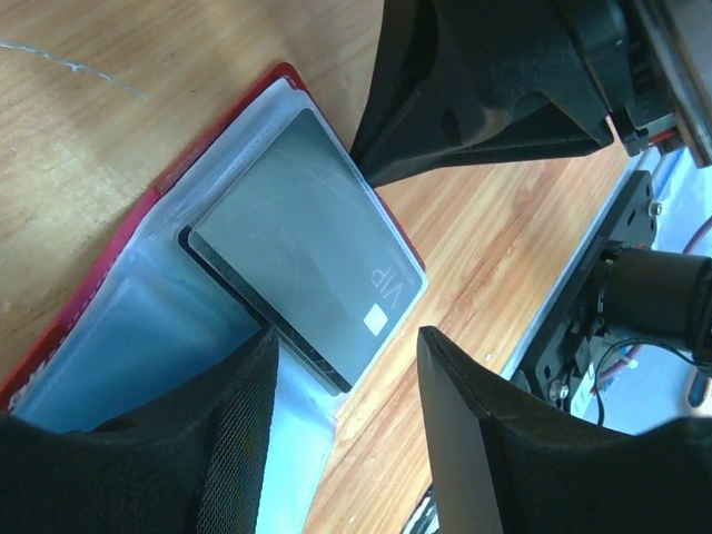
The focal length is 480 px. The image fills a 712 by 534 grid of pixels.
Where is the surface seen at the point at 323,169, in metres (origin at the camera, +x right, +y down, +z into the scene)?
(-0.010, -0.030, 0.151)

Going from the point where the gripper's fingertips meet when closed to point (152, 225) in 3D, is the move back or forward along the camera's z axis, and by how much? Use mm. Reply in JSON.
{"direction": "back", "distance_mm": 22}

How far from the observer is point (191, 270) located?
5.18 inches

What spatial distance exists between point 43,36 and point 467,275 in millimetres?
190

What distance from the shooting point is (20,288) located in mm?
113

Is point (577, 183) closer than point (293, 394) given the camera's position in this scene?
No

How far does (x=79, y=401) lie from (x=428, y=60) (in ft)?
0.383

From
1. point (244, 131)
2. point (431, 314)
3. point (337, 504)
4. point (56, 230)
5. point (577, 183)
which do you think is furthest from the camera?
point (577, 183)

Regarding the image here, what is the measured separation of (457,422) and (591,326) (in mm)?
272

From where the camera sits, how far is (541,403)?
85mm

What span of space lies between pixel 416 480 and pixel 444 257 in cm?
11.1

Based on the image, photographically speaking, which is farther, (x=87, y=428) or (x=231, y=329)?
(x=231, y=329)

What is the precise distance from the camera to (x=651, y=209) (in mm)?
379

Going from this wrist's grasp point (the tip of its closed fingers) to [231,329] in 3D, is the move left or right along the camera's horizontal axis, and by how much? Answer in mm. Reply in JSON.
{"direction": "left", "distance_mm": 35}

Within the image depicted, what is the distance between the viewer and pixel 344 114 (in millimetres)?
171

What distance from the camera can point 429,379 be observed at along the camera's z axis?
0.403ft

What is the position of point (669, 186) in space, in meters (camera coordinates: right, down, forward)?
(0.275, -0.071, 0.420)

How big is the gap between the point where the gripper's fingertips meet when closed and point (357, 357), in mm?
25

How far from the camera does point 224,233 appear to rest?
5.21 inches

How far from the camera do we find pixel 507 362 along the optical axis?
280 mm

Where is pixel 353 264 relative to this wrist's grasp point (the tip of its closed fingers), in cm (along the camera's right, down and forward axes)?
(0.0, -2.1, 1.5)

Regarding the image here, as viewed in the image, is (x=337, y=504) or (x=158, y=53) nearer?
(x=158, y=53)

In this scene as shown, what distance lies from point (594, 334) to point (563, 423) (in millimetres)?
293

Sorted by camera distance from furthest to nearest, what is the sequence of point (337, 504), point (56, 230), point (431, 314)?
point (431, 314)
point (337, 504)
point (56, 230)

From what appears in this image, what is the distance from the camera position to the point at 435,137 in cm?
11.2

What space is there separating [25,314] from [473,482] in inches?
4.25

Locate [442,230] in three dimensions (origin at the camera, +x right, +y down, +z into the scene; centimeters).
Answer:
(3.9, -1.6, 21.9)
